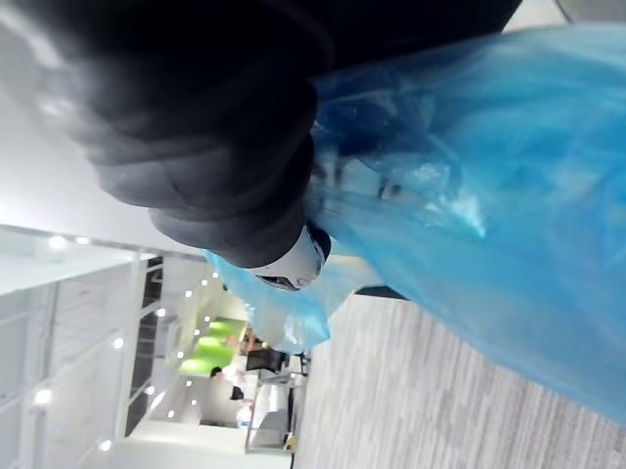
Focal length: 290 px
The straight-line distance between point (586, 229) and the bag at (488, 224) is 2.6 cm.
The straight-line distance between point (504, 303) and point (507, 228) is 3.0 cm.
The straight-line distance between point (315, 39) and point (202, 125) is 3.1 cm.
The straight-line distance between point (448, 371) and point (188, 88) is 137.0 cm.
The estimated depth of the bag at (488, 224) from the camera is 10.4 cm.
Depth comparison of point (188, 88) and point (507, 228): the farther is point (507, 228).
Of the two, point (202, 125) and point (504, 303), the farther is point (504, 303).
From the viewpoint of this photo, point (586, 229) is 8.9 cm away.
